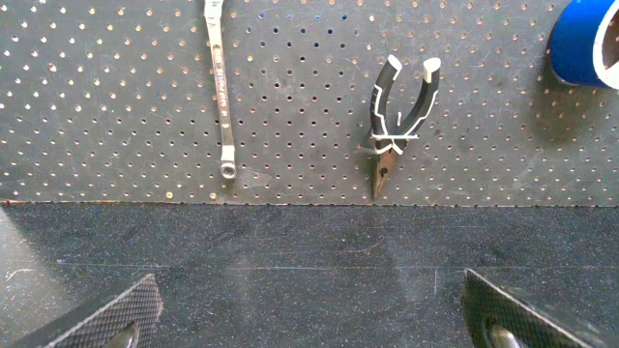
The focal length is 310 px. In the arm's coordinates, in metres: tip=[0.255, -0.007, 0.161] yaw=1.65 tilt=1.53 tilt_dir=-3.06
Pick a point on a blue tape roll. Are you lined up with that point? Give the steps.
Blue tape roll: at (581, 27)
Where the gripper would land if lowered straight down: below the image
Gap right in the image ≈ 0.230 m
Gap up in the image ≈ 0.255 m
Image right, in the arm's axes = (cos(yaw), sin(yaw)) = (cos(1.65), sin(1.65)) = (-0.079, 0.997)
Image up, in the arm's axes = (-sin(yaw), cos(yaw)) = (-0.997, -0.079)
Move = gap right * image right + gap up * image up = 0.230 * (-0.079, 0.997) + 0.255 * (-0.997, -0.079) = (-0.272, 0.209) m
Target = tip + move = (0.255, -0.007) + (-0.272, 0.209) = (-0.017, 0.202) m
Length of the move = sqrt((-0.272)^2 + 0.209^2) = 0.343 m
Lined up (within 0.02 m)? 0.343 >= 0.02, so no
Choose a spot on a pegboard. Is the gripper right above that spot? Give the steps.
Pegboard: at (110, 129)
Where the gripper would land if lowered straight down: below the image
Gap right in the image ≈ -0.221 m
Gap up in the image ≈ 0.236 m
Image right, in the arm's axes = (cos(yaw), sin(yaw)) = (cos(1.65), sin(1.65)) = (-0.079, 0.997)
Image up, in the arm's axes = (-sin(yaw), cos(yaw)) = (-0.997, -0.079)
Move = gap right * image right + gap up * image up = -0.221 * (-0.079, 0.997) + 0.236 * (-0.997, -0.079) = (-0.218, -0.239) m
Target = tip + move = (0.255, -0.007) + (-0.218, -0.239) = (0.037, -0.246) m
Length of the move = sqrt((-0.218)^2 + (-0.239)^2) = 0.323 m
Lined up (within 0.02 m)? 0.323 >= 0.02, so no
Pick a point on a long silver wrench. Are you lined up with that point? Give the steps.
Long silver wrench: at (214, 27)
Where the gripper would land if lowered straight down: below the image
Gap right in the image ≈ -0.096 m
Gap up in the image ≈ 0.232 m
Image right, in the arm's axes = (cos(yaw), sin(yaw)) = (cos(1.65), sin(1.65)) = (-0.079, 0.997)
Image up, in the arm's axes = (-sin(yaw), cos(yaw)) = (-0.997, -0.079)
Move = gap right * image right + gap up * image up = -0.096 * (-0.079, 0.997) + 0.232 * (-0.997, -0.079) = (-0.224, -0.114) m
Target = tip + move = (0.255, -0.007) + (-0.224, -0.114) = (0.031, -0.121) m
Length of the move = sqrt((-0.224)^2 + (-0.114)^2) = 0.251 m
Lined up (within 0.02 m)? 0.251 >= 0.02, so no
